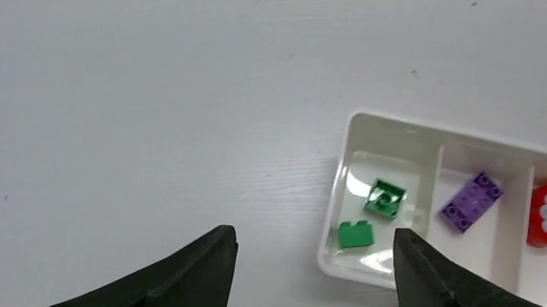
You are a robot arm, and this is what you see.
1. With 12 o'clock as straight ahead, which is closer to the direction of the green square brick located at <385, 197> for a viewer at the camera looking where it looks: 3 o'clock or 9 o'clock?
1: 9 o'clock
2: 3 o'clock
2
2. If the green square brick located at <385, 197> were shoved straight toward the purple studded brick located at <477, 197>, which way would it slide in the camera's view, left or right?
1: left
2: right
2
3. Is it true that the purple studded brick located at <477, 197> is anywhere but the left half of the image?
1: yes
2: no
1
